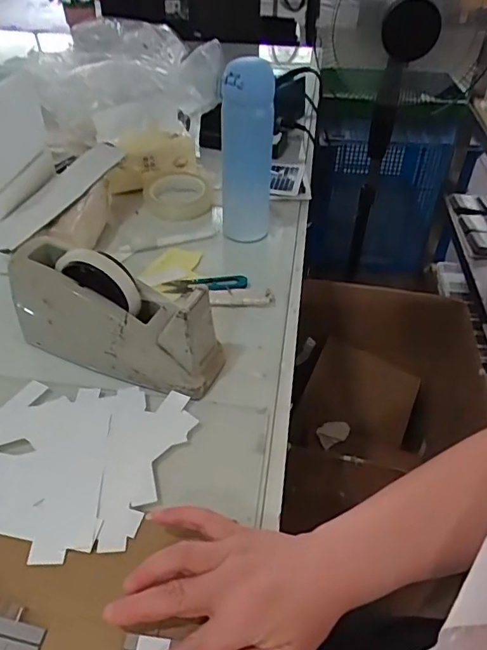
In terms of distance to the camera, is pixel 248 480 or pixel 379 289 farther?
pixel 379 289

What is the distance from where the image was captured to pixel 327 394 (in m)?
1.131

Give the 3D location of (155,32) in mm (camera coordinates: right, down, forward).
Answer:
(-220, -728, 1254)

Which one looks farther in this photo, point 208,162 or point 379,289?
point 379,289

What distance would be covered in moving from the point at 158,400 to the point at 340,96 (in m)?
1.381

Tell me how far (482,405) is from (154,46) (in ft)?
3.794

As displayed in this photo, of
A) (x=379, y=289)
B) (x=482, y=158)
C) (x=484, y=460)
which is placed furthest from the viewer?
(x=482, y=158)

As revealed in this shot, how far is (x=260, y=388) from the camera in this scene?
19.93 inches

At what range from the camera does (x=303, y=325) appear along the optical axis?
3.556ft

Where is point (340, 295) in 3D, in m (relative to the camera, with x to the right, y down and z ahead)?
(0.199, -0.060, 1.032)

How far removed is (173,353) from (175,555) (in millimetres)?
191

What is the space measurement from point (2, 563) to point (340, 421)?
852mm

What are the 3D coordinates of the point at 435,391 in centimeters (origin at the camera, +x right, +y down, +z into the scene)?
(43.1, 15.0, 113.0)

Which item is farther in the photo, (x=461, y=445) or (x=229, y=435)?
(x=229, y=435)

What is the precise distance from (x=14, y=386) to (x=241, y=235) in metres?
0.358

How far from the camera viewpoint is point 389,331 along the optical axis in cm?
107.5

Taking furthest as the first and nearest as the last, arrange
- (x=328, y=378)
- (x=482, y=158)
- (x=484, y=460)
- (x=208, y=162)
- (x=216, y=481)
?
(x=482, y=158) > (x=328, y=378) > (x=208, y=162) > (x=216, y=481) > (x=484, y=460)

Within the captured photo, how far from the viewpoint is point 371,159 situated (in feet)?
5.562

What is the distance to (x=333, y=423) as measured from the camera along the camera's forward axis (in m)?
1.114

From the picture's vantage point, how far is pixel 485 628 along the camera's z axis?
24.8 cm

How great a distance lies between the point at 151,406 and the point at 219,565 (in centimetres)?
18.1

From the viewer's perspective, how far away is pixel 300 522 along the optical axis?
2.670ft

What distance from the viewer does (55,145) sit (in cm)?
93.0
